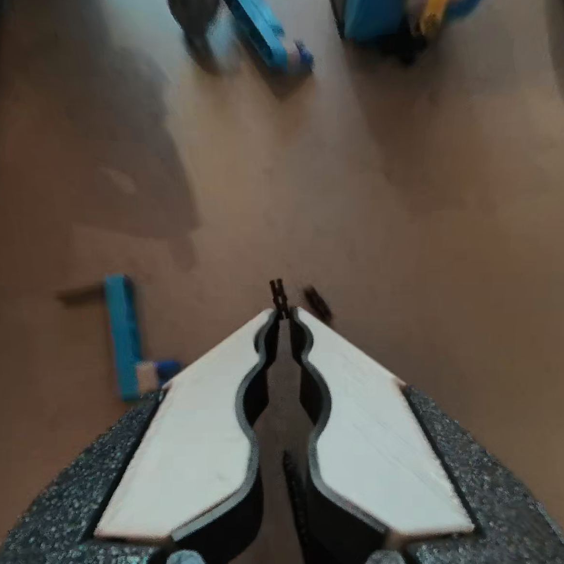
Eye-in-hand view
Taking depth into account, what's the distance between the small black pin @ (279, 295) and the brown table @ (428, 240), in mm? approx. 74mm
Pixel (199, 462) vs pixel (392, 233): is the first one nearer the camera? yes
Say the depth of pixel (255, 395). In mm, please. approx. 99mm
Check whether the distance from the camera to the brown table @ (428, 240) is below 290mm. yes
